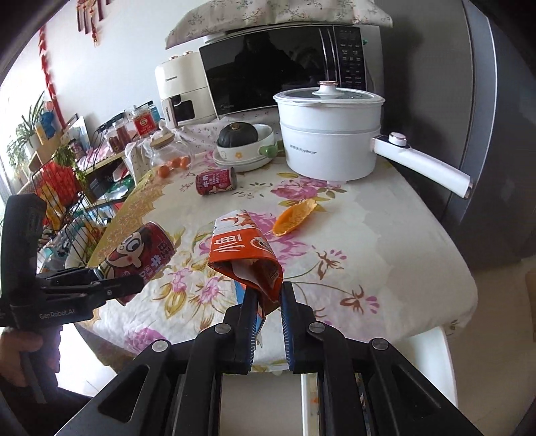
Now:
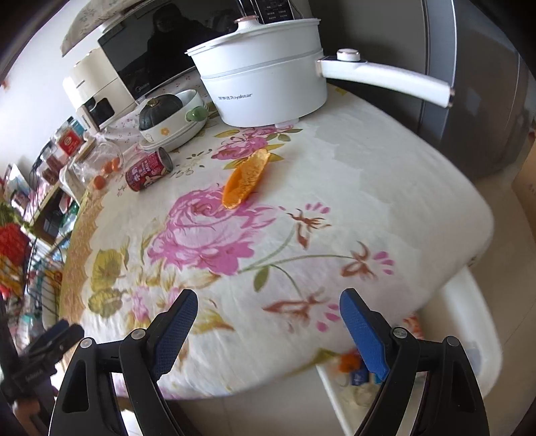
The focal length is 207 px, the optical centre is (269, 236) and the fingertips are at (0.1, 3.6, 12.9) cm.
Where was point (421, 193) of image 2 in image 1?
[420, 264]
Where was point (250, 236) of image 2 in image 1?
[285, 259]
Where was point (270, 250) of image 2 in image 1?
[296, 273]
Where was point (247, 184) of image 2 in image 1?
[293, 222]
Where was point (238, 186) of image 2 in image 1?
[287, 222]
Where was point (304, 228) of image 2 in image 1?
[324, 265]
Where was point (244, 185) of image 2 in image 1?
[291, 222]
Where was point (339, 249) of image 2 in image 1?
[344, 286]
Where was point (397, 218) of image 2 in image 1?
[393, 277]
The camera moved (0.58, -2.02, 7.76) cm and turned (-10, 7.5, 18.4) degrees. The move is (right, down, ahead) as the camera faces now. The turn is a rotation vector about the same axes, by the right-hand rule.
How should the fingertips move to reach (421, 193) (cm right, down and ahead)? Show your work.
Same point in image 1: (420, 264)
Lens distortion: too large to triangulate
Depth ≈ 18.8 cm
Right of the camera ≈ 17.6 cm
Down from the camera ≈ -4.9 cm
From the fingertips = (right, down, depth) − fingertips = (17.6, -4.9, 18.8) − (0.1, 3.6, 12.9) = (17.5, -8.5, 5.9) cm
Is that point where the fingertips would close? no
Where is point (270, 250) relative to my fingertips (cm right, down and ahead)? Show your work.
Same point in image 1: (296, 273)
Lens distortion: small
Corrected for the turn = (296, 273) rotated by (10, -7.5, -18.4) degrees = (273, 231)
Parallax in y = 231 − 250 = -19 px
Pixels from centre = 231 − 236 = -5 px
Depth = (focal length × move down − pixels from centre × move ahead) / parallax = (207 × (-2.02) − (-5) × 7.76) / (-19) = (-418.14 − (-38.8)) / (-19) = -379.34 / (-19) = 20.0 cm
Right of the camera = (x − centre x) × depth / focal length = (270 − 269) × 20.0 / 207 = 0.1 cm
Down from the camera = (y − centre y) × depth / focal length = (250 − 236) × 20.0 / 207 = 1.4 cm
From the fingertips = (right, down, depth) − fingertips = (0.1, 1.4, 20.0) − (0.1, 3.6, 12.9) = (0.0, -2.2, 7.1) cm
Is that point where the fingertips would close? no
